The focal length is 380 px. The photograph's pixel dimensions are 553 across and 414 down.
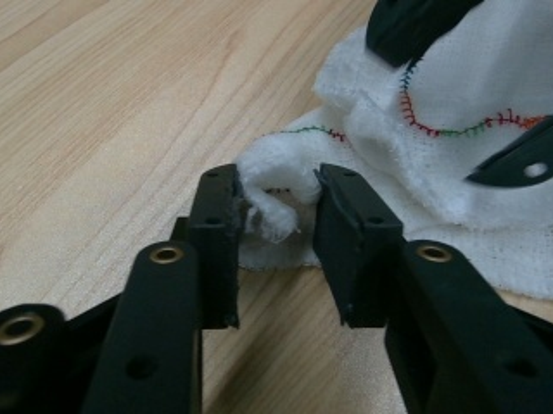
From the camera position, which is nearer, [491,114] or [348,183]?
[348,183]

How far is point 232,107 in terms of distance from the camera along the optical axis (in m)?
0.131

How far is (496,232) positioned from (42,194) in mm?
133

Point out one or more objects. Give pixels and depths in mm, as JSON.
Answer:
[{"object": "cloth", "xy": [493, 197], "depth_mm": 107}]

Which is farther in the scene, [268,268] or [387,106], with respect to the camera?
[387,106]

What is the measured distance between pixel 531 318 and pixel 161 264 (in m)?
0.062

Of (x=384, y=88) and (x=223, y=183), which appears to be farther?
(x=384, y=88)

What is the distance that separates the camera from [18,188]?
0.357 feet

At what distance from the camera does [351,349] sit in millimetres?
98

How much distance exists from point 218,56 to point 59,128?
0.207 ft

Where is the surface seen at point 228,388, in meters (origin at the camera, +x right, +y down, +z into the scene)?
(-0.012, 0.045, 0.091)

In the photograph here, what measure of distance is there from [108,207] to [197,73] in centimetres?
6.1

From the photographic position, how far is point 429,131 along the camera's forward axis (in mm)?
123

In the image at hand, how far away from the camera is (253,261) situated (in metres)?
0.102

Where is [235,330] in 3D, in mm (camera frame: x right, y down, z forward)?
(-11, 32, 97)

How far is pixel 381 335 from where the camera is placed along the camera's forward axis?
10.0cm

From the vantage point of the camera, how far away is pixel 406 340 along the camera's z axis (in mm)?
66

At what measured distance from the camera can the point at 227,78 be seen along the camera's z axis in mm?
137
